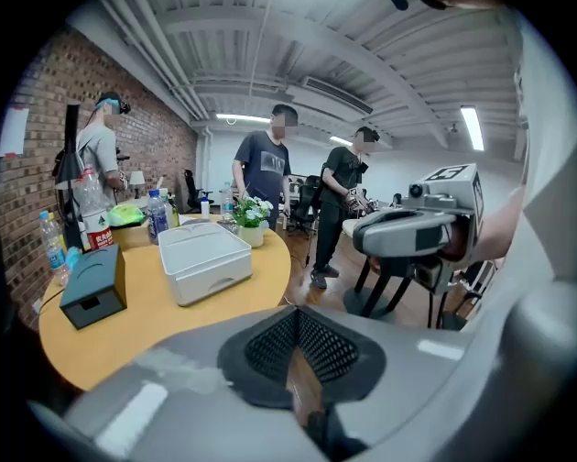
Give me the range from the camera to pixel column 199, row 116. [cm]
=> 238 centimetres
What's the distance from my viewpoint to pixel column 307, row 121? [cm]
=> 303 centimetres
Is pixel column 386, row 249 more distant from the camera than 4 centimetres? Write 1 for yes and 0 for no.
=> 1
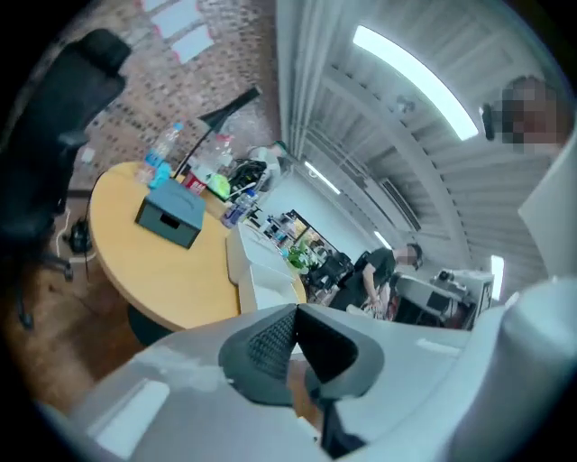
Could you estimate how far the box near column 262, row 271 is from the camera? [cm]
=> 35 centimetres
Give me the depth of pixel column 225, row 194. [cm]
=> 61 centimetres
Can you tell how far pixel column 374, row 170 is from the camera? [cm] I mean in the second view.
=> 238 centimetres
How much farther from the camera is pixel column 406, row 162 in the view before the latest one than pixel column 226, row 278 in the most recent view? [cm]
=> 239 centimetres
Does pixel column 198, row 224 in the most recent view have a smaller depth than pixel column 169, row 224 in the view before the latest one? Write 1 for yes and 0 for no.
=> 1
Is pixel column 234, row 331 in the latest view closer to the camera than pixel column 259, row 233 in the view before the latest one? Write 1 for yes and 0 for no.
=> 1
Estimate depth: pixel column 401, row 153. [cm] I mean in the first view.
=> 278 centimetres
